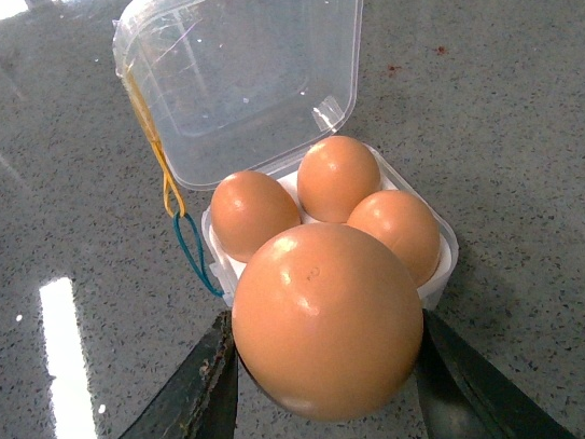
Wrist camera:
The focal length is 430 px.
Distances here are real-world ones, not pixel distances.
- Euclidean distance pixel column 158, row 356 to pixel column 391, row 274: 15.8 cm
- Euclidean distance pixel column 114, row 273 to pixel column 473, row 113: 25.1 cm
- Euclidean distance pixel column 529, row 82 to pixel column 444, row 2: 14.2 cm
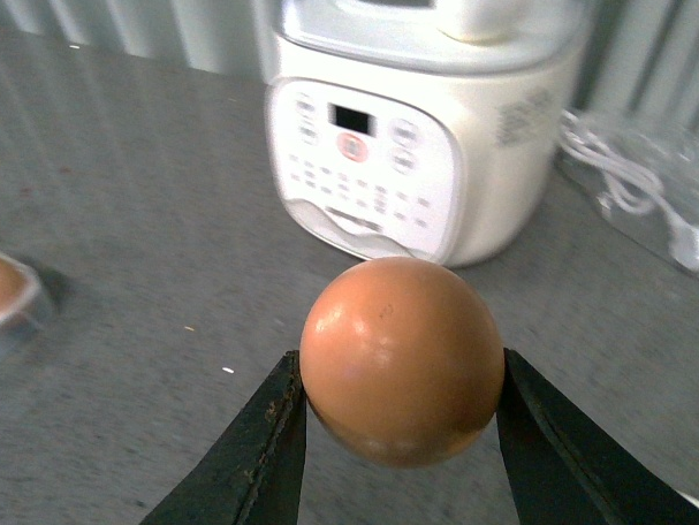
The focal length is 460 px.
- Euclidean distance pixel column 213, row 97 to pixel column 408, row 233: 45.1 cm
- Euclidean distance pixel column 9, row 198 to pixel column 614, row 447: 56.7 cm
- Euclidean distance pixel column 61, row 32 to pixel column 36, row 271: 62.3 cm
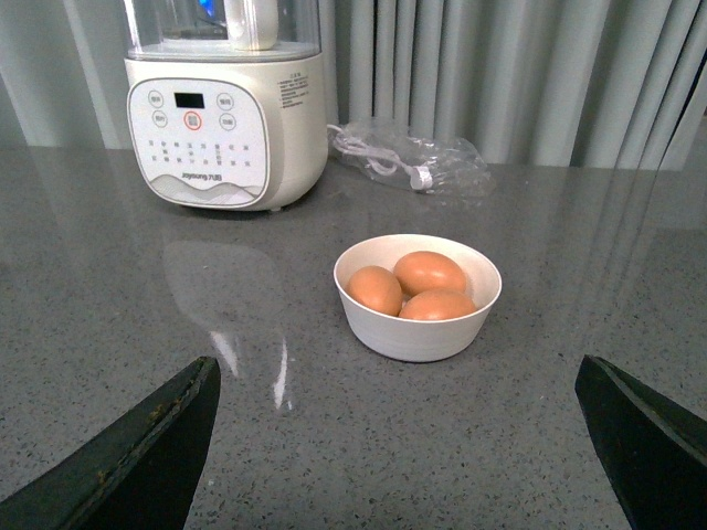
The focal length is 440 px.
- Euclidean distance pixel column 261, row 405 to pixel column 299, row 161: 29.7 cm
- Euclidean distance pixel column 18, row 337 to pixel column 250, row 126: 26.3 cm
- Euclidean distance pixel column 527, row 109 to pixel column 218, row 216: 49.5 cm
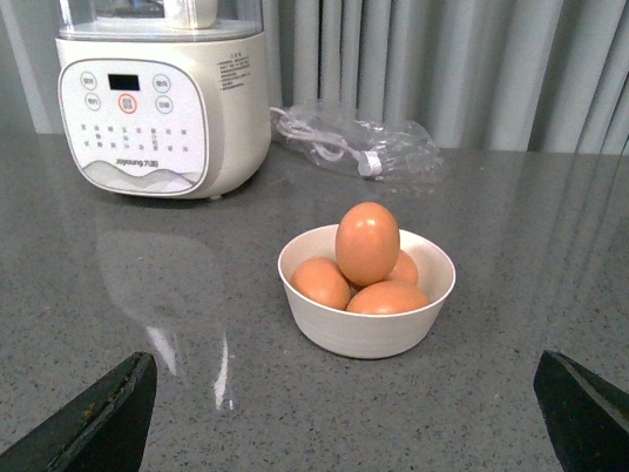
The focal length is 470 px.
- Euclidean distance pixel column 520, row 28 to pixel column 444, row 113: 14.3 cm
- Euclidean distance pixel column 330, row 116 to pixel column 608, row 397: 60.8 cm
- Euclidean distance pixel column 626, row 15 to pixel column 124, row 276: 68.2 cm
